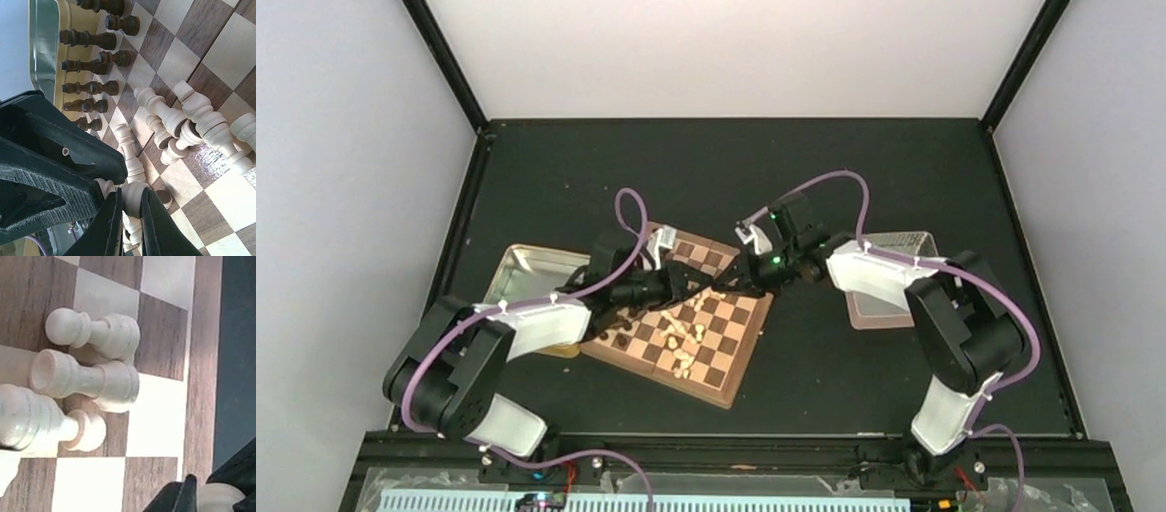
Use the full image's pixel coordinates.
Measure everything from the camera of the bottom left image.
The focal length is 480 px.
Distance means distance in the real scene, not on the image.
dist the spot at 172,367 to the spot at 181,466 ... 1.6 inches
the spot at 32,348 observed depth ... 5.9 inches
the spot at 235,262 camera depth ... 11.0 inches
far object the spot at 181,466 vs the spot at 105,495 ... the spot at 181,466
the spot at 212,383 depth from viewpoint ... 8.6 inches
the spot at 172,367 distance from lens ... 7.8 inches
